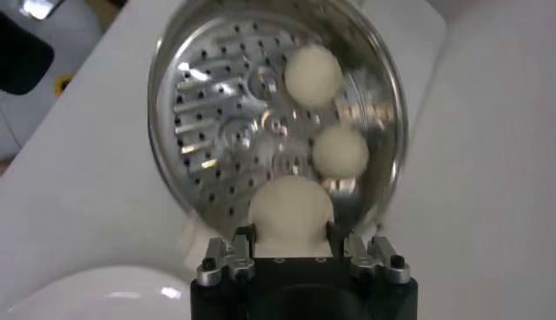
Question: Please identify which of the surface at (362,134) and the surface at (194,172) is nearest the camera. Reply in plain English.
Answer: Checking the surface at (362,134) against the surface at (194,172), the one with less depth is the surface at (194,172).

Question: is the perforated tray at (230,130) closer than 200 millimetres to the camera
Answer: No.

Question: Which one is closer up, the surface at (155,276) or the surface at (514,69)? Reply in plain English.
Answer: In the depth comparison of the surface at (155,276) and the surface at (514,69), the closer one is the surface at (155,276).

Question: depth from camera for the surface at (522,252)
Reply in plain English.
Answer: Seen from the camera, the surface at (522,252) lies at a depth of 402 millimetres.

